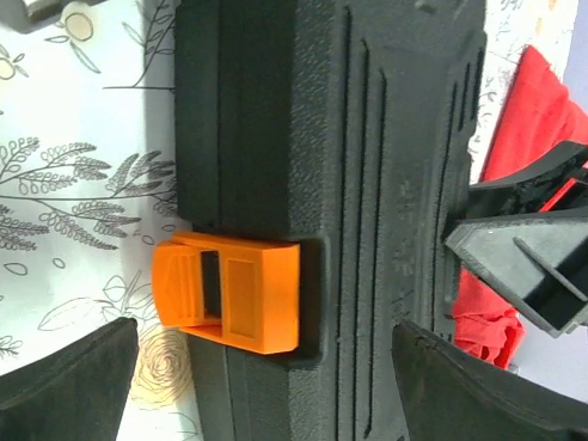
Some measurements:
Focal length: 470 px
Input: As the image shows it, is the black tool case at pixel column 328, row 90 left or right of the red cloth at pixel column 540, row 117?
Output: left
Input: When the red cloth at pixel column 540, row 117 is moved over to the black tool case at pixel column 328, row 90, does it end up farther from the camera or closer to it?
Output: closer
